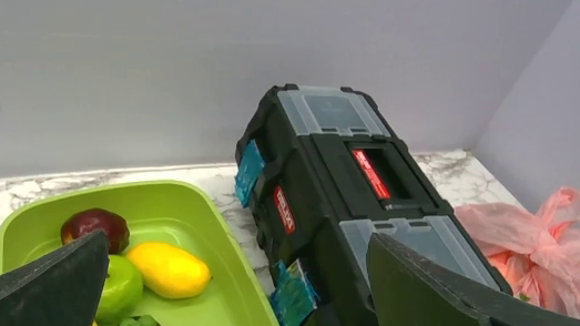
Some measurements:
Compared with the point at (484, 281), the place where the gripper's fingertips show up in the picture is higher.
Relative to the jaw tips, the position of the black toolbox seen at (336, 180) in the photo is higher.
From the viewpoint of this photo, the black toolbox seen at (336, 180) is 50.4 cm away.
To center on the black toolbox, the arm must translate right.
